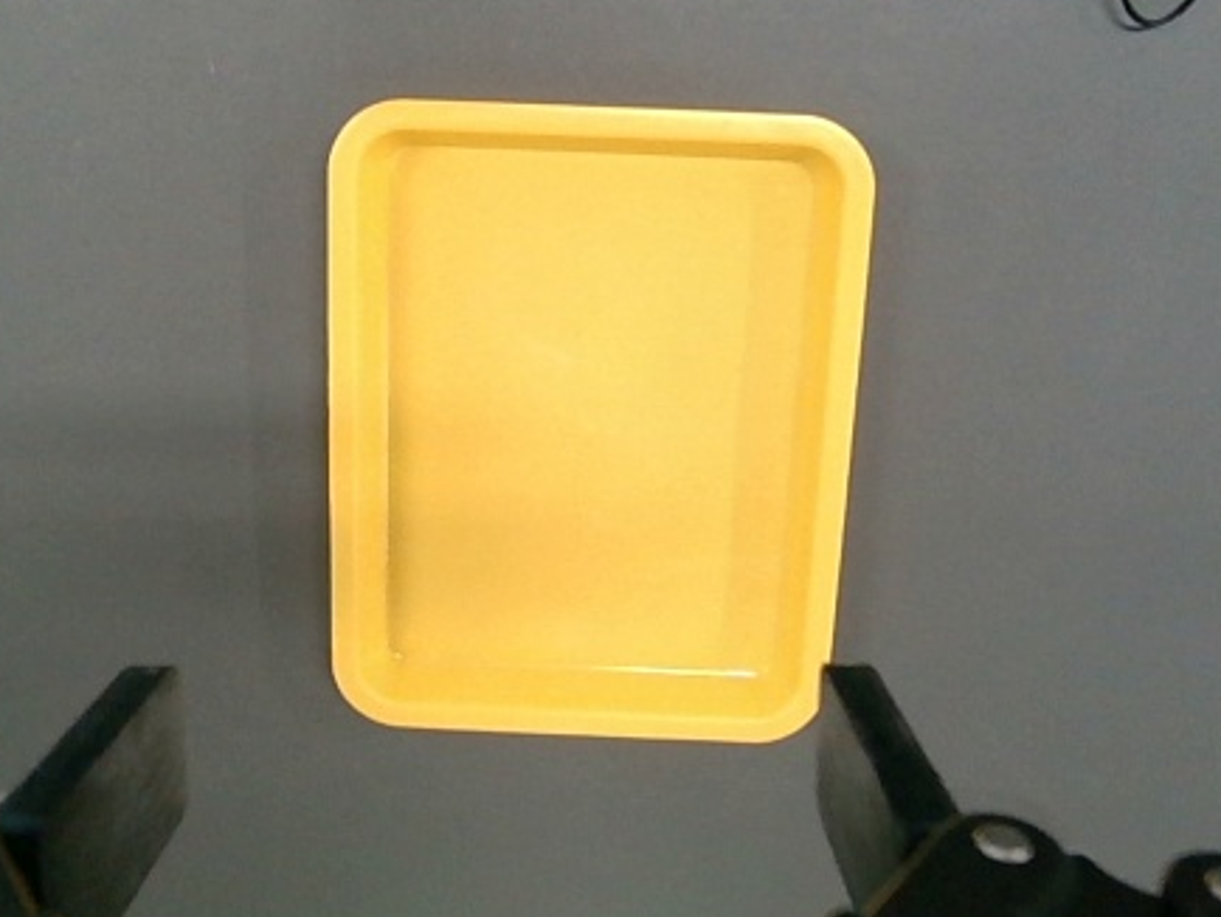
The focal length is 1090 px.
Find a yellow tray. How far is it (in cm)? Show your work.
Position in the image: (595, 305)
Edge pixels: (577, 734), (604, 107)
Apparent span = √((604 − 577)² + (734 − 107)²) = 628 px
True span ≈ 33.6 cm
Depth = focal length × true span / apparent span = 1090 × 33.6 / 628 = 58.3 cm
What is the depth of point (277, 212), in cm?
56.3
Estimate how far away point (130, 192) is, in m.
0.56
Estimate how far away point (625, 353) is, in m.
0.57
